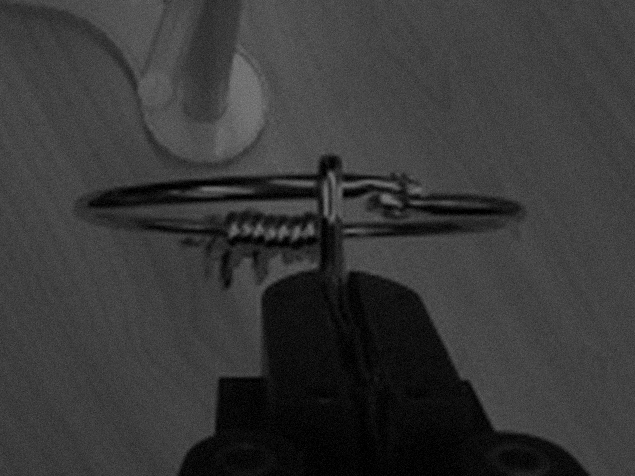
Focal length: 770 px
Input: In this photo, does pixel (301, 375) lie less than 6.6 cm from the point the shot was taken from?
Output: nope
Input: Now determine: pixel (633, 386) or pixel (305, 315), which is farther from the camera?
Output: pixel (633, 386)
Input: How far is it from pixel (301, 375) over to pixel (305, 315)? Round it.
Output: 2 cm
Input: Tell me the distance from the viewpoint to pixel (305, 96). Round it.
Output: 37 cm
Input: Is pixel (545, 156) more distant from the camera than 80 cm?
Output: nope
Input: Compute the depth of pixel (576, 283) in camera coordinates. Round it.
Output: 39 cm
